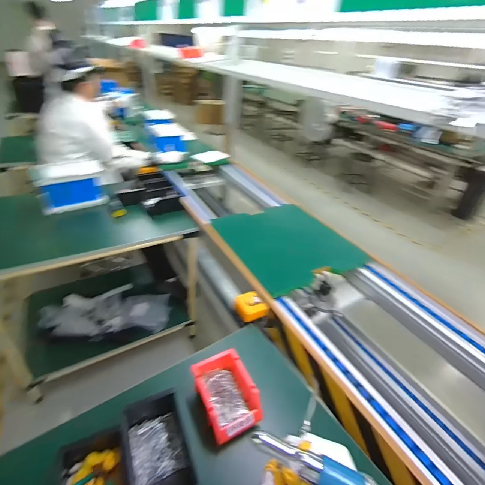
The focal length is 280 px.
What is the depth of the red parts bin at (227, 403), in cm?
62.2
